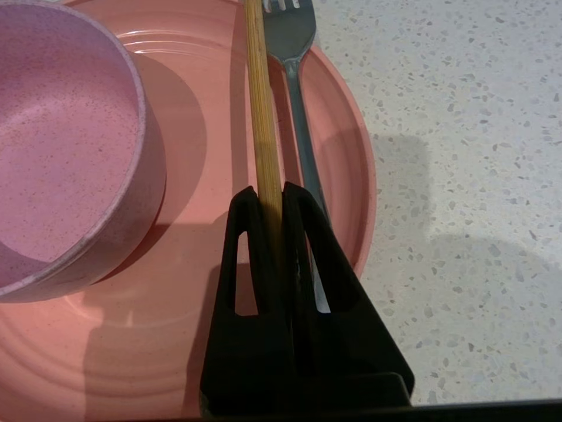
### Estimate the camera's range to the plate at (199, 276). Answer in cm. Roughly is fine. Just the number.
16

### How far away does the bowl at (7, 152) sit from the point where this was shot (cm)? Roughly is fine. Just the number.
17

### I want to know how far point (150, 280) is from the plate at (199, 276). Answer in cm. Roughly is fine. Just the number.
2

